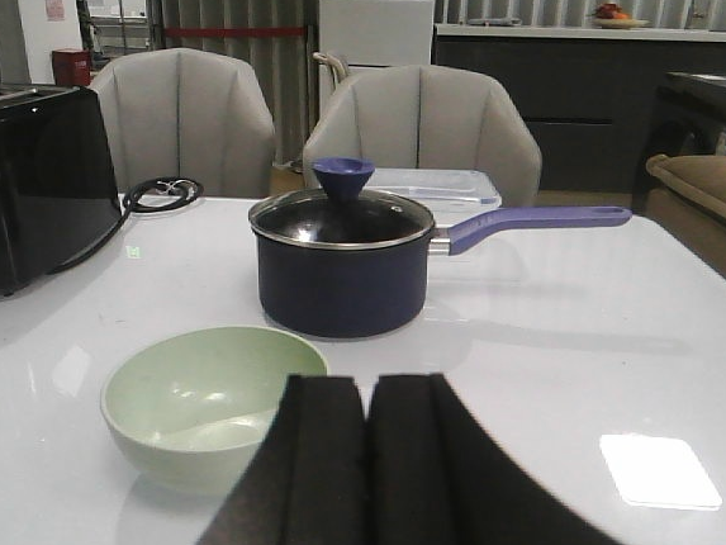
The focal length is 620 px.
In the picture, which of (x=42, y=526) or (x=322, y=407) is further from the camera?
(x=42, y=526)

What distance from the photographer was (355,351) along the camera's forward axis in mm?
531

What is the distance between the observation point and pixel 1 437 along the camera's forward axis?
41.8 centimetres

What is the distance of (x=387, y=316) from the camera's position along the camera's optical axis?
0.544 meters

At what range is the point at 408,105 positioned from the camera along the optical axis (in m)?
1.408

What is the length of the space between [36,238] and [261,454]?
61.4cm

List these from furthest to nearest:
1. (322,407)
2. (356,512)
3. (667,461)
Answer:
1. (667,461)
2. (322,407)
3. (356,512)

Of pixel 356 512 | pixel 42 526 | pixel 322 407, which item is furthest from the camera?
pixel 42 526

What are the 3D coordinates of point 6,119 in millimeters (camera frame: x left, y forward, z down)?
(330, 575, -142)

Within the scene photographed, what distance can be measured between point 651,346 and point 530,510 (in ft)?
1.729

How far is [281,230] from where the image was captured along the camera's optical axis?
54.7cm

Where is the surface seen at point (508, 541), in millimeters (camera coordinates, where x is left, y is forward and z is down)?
(-17, 73, 31)

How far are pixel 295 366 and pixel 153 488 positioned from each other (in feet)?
0.383

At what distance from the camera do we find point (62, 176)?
2.155 ft

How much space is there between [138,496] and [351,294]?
0.224 meters

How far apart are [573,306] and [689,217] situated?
1.059m

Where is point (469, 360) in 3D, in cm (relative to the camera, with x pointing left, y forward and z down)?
(-8.8, 52.1, 7.3)

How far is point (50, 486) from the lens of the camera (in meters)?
0.378

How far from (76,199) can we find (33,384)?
0.905 ft

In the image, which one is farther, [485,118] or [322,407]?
[485,118]

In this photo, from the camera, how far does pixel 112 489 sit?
0.377m

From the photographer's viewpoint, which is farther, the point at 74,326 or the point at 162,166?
the point at 162,166

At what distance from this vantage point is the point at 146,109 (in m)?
1.571
